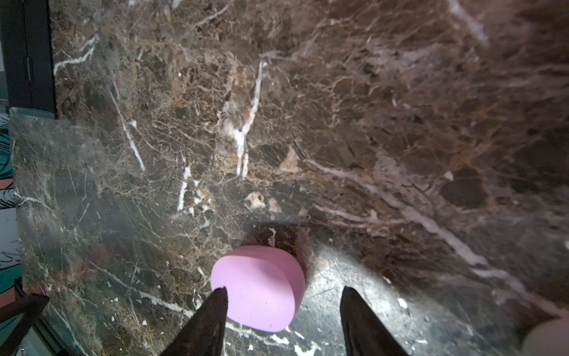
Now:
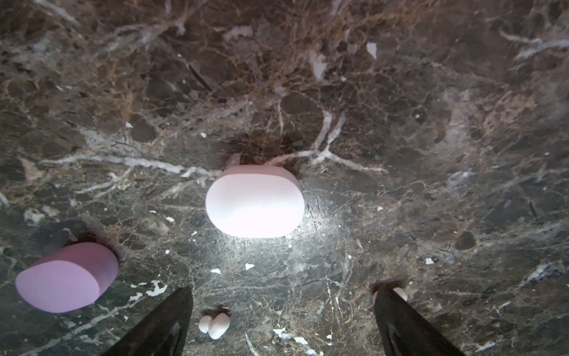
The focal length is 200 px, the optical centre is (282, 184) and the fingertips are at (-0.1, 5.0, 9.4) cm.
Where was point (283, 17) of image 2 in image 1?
out of view
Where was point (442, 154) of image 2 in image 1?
out of view
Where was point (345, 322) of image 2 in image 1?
out of view
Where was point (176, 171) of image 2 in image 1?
[469, 260]
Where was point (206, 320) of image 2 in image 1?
out of view
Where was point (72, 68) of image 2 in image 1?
[429, 89]
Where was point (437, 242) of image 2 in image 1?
out of view
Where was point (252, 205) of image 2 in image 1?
out of view
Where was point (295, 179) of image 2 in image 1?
out of view
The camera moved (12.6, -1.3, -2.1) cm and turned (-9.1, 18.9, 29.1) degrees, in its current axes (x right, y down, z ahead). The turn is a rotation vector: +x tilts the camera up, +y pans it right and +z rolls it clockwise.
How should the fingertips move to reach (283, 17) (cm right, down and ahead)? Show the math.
Match in image 1: out of view, so can't triangulate
Depth by eye ≈ 10.7 cm
Right of the camera ≈ 0.1 cm
Down from the camera ≈ -8.4 cm
Offset = (right, down, depth) - fingertips = (0.1, -8.4, 10.7) - (-0.1, 5.0, 9.4) = (0.2, -13.4, 1.3) cm
If I closed now, would that point be between the fingertips? no
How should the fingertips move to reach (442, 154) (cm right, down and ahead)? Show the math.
Match in image 1: out of view, so can't triangulate
Depth by eye ≈ 13.4 cm
Right of the camera = (x - centre x) · depth / focal length = (442 - 282) · 13.4 / 200 = 10.7 cm
Down from the camera = (y - centre y) · depth / focal length = (154 - 184) · 13.4 / 200 = -2.0 cm
Offset = (right, down, depth) - fingertips = (10.7, -2.0, 13.4) - (-0.1, 5.0, 9.4) = (10.8, -7.0, 4.0) cm
If I closed now, would that point be between the fingertips? no
